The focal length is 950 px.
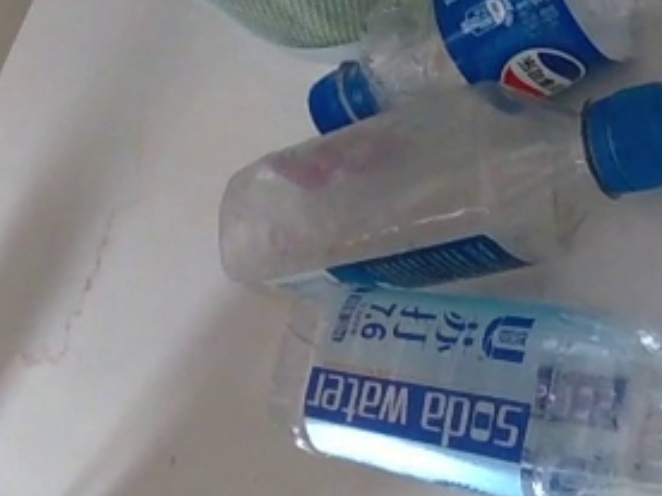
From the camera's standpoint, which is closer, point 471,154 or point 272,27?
point 471,154

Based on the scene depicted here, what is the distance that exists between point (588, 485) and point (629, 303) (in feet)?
0.255

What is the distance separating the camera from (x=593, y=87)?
0.330 meters

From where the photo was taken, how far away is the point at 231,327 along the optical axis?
16.14 inches

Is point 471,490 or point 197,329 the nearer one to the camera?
point 471,490

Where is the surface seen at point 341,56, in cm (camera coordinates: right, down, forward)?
(0.4, -8.4, 41.5)

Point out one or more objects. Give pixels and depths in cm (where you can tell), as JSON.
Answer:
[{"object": "clear flattened bottle", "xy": [428, 204]}, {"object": "blue-labelled bottle", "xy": [536, 8], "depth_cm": 29.5}, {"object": "soda water bottle", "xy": [560, 415]}]

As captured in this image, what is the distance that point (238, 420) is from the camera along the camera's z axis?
15.34 inches

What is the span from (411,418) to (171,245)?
216 mm

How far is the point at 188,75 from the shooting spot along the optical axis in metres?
0.489

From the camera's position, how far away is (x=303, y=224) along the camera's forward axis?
1.078ft

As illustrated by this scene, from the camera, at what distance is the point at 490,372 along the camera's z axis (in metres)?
0.259

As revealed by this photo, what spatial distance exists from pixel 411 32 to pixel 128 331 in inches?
8.44

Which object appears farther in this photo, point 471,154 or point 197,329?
point 197,329

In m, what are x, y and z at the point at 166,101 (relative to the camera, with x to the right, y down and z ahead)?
(-0.086, -0.077, 0.492)

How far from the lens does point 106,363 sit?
1.502ft

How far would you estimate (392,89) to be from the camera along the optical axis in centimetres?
33.8

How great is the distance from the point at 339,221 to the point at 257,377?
3.98 inches
